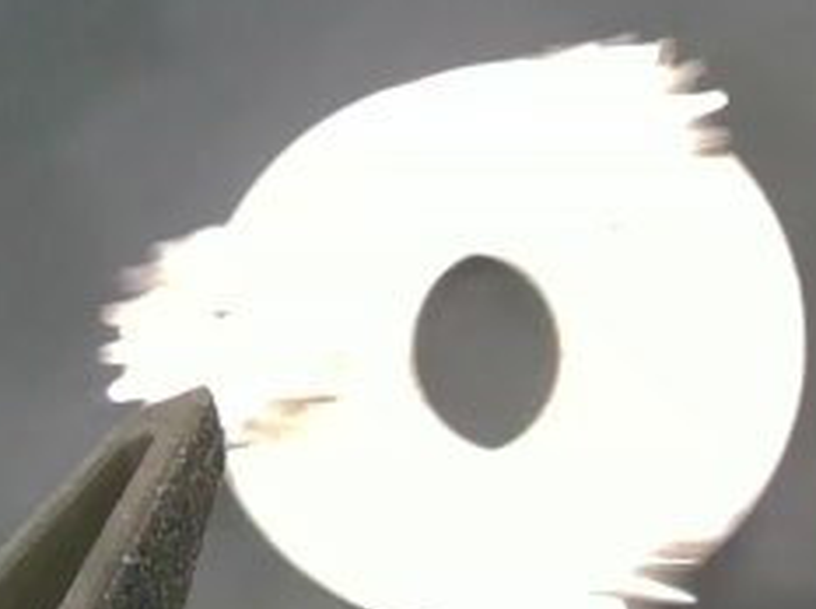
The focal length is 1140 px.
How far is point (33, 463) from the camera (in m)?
0.310
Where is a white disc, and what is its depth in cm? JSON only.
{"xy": [544, 162], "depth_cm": 27.9}
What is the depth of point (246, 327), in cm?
29.2
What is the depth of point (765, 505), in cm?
28.4
